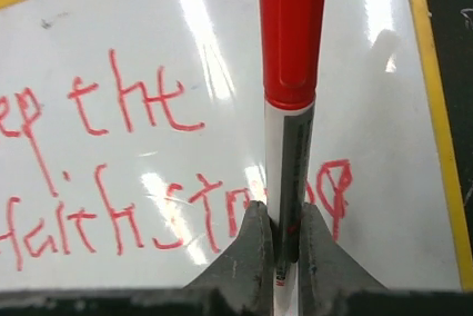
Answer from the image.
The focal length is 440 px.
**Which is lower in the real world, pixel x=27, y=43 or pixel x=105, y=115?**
pixel x=105, y=115

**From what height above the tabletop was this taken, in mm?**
about 237 mm

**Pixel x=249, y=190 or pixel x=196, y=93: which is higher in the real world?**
pixel x=196, y=93

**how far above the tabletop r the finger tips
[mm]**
about 105 mm

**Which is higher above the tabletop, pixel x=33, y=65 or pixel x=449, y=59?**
pixel x=33, y=65

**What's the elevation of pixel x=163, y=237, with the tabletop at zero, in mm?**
about 74 mm

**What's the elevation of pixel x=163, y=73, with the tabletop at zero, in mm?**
about 116 mm

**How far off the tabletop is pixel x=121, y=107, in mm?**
about 110 mm

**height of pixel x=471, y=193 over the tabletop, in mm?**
about 0 mm

